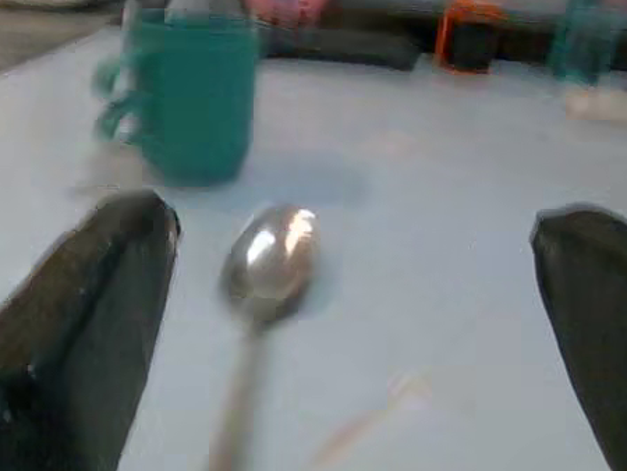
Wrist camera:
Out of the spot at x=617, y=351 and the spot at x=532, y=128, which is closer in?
the spot at x=617, y=351

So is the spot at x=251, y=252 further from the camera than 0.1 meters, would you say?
yep

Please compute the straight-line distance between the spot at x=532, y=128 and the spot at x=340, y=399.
roughly 0.387 meters

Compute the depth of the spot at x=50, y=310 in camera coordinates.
roughly 0.063 meters

